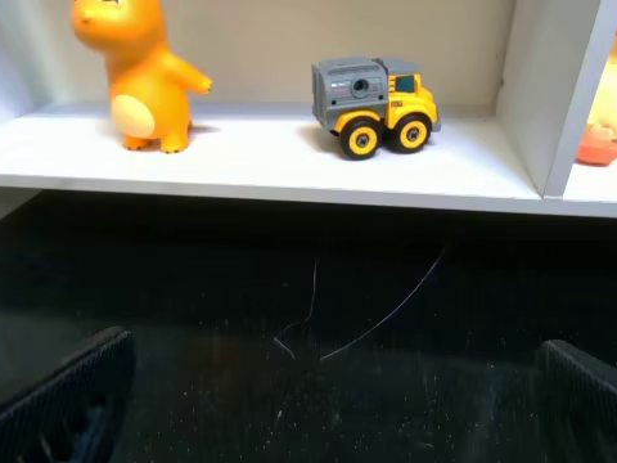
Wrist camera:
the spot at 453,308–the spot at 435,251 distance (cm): 7.4
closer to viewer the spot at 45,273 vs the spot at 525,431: spot at 525,431
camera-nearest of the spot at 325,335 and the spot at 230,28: spot at 325,335
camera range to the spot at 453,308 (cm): 31.8
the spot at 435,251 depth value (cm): 37.9
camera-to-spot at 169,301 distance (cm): 34.1
